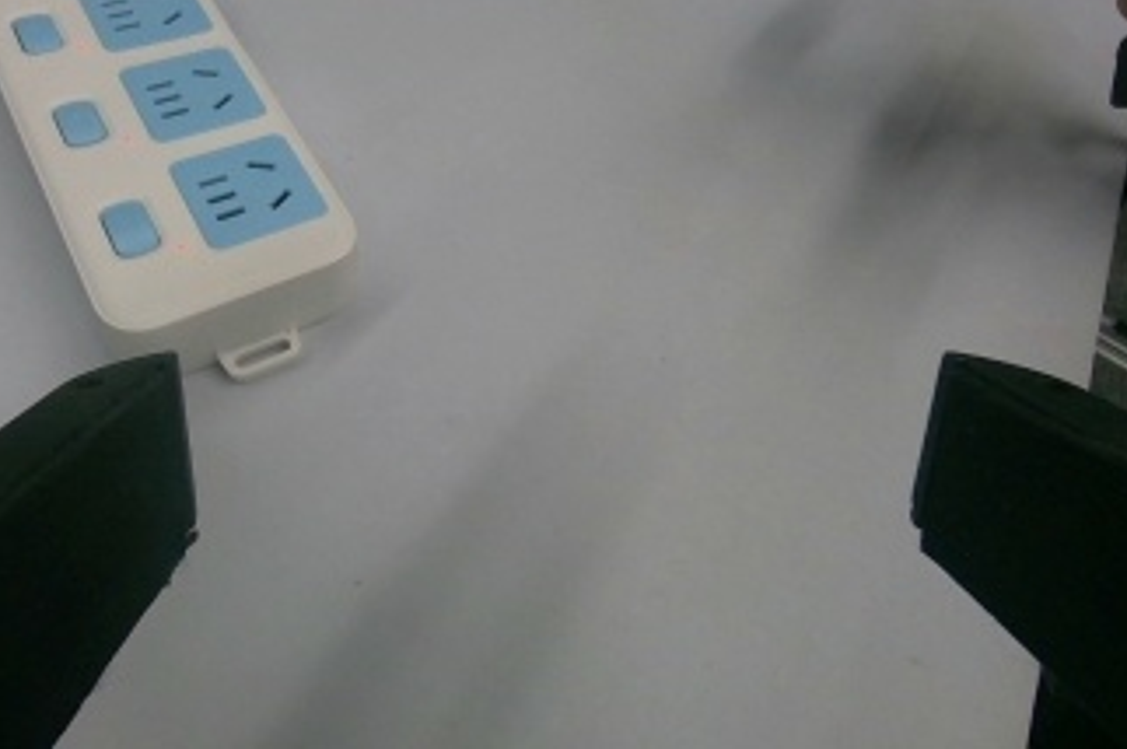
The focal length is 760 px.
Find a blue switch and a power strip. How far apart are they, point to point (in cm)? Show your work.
Blue switch: at (131, 225), depth ≈ 20.2 cm
Power strip: at (201, 215), depth ≈ 20.7 cm
Difference in the image plane ≈ 1.7 cm
Depth difference = 20.7 − 20.2 = 0.5 cm
Straight-line distance = √(difference in the image plane² + depth difference²) = √(1.7² + 0.5²) = 1.8 cm
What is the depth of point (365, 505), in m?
0.20
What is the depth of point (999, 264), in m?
0.29
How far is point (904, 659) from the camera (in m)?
0.20
